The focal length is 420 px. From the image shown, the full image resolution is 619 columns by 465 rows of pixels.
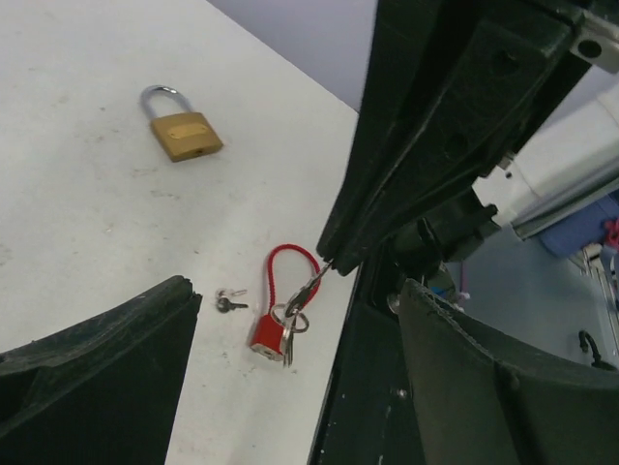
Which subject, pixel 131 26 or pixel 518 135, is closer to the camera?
pixel 518 135

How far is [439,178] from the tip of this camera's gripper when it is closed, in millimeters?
66

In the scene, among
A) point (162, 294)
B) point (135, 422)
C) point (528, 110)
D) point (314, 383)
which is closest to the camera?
point (135, 422)

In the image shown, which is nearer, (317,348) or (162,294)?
(162,294)

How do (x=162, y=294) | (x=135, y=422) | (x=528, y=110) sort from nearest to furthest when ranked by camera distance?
(x=135, y=422) → (x=162, y=294) → (x=528, y=110)

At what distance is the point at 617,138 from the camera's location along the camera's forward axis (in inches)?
14.74

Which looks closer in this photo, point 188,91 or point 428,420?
point 428,420

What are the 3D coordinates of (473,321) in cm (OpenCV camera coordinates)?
(4.0, 2.2, 10.2)

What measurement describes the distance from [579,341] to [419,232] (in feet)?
1.38

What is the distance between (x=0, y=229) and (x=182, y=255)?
0.478ft

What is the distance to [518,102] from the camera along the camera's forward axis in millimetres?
125

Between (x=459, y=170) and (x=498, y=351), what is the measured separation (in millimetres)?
108

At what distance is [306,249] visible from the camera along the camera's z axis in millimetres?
489

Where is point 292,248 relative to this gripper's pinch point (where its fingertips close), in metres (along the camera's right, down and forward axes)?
(-0.014, -0.001, 0.329)

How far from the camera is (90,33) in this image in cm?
48.7

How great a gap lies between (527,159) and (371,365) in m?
0.27

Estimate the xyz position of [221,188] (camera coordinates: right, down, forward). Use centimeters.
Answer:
(-9.8, -4.9, 47.0)

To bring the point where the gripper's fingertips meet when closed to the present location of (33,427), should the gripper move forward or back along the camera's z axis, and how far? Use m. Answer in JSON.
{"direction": "back", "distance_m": 0.086}

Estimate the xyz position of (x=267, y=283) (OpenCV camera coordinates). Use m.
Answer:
(-0.044, 0.053, 0.436)

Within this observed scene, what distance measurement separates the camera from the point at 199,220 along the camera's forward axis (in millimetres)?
433

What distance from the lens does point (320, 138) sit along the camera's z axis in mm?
617

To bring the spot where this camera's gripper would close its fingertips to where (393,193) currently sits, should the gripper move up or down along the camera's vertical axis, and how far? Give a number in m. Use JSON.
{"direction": "up", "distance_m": 0.034}

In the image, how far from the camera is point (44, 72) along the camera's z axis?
1.399 ft

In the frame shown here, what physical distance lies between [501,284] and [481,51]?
0.62 m

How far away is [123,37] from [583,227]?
0.81 meters

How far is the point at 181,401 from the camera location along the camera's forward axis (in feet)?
1.09

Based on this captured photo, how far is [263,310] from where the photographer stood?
418mm
